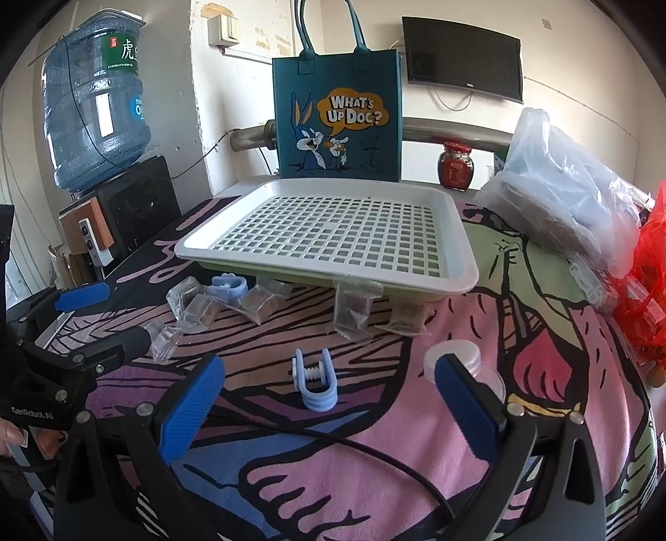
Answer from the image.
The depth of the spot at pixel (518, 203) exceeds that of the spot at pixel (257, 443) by 170 mm.
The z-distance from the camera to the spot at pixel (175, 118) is 428 mm.
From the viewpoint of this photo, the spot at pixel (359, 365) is 169 mm away.
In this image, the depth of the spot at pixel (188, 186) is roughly 533 mm.
